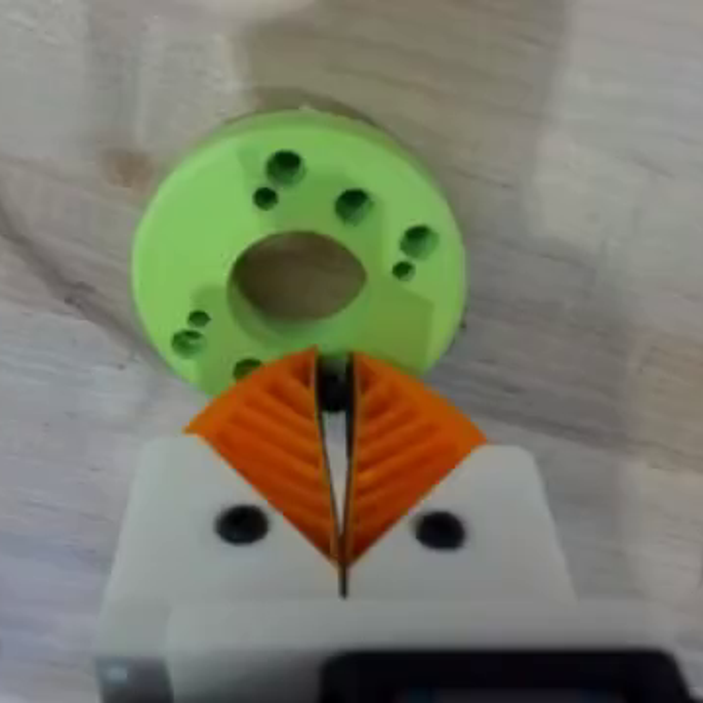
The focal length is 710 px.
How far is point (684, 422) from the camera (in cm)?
23.7
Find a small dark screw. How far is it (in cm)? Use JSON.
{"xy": [243, 526], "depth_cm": 14.0}
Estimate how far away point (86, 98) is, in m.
0.183
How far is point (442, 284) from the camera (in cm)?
18.7
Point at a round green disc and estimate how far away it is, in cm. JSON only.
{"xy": [299, 168], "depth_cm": 17.5}
